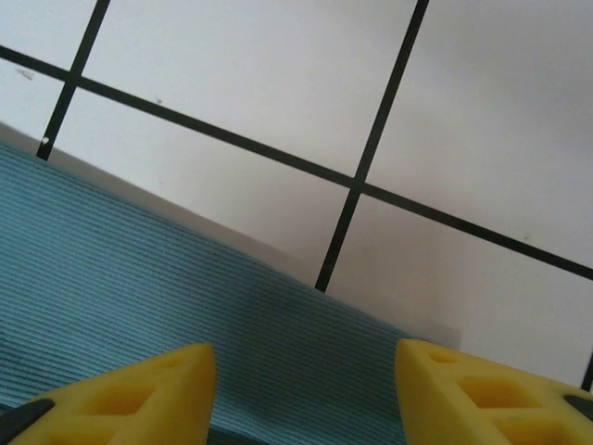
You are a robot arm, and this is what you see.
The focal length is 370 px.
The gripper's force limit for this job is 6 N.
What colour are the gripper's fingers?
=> The gripper's fingers are yellow.
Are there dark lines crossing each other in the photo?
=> Yes, dark lines cross each other between the pale tiles.
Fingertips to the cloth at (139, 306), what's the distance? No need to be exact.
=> 57 millimeters
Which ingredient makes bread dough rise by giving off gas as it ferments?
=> Yeast
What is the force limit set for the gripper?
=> The gripper's force limit is 6 N.
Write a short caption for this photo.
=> Gripper above ribbed fabric and tiles
